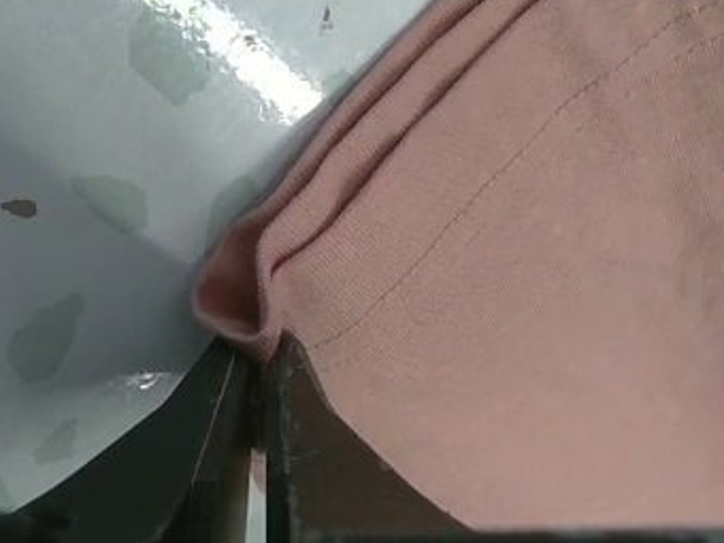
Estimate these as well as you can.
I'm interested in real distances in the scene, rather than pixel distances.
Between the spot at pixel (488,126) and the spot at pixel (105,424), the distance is 8.6 centimeters.
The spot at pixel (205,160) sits 13.2 centimeters from the camera.
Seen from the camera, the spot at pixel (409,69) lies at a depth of 14.0 centimeters.
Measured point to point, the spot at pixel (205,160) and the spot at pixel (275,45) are 2.1 centimeters apart.
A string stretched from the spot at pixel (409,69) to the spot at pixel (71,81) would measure 5.6 centimeters.
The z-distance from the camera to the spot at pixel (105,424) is 14.5 centimeters.
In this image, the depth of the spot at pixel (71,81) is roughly 11.6 centimeters.
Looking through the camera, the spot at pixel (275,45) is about 12.9 centimeters away.
